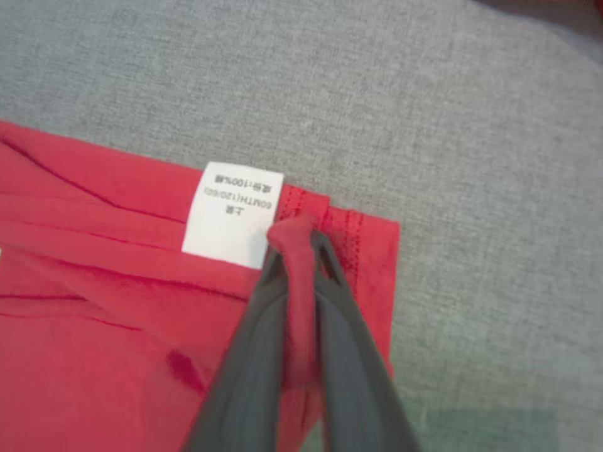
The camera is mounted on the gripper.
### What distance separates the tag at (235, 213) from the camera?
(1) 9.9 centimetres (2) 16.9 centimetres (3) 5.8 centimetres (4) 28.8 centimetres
(1) 9.9 centimetres

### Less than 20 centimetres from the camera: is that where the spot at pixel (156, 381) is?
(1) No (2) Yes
(2) Yes

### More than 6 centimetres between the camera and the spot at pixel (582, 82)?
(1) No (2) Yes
(2) Yes

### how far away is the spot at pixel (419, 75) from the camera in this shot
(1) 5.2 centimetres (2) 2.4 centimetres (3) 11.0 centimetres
(3) 11.0 centimetres

